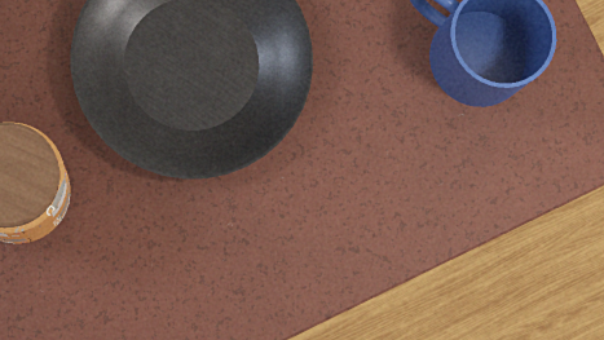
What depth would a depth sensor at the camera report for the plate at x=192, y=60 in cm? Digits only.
120.0

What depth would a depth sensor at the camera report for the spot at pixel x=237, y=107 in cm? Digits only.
119.9

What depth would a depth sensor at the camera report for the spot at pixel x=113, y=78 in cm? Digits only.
118.8

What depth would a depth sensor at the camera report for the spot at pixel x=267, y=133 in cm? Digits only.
118.4

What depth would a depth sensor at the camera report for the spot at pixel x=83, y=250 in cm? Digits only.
117.8

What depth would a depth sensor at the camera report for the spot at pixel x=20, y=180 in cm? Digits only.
106.6

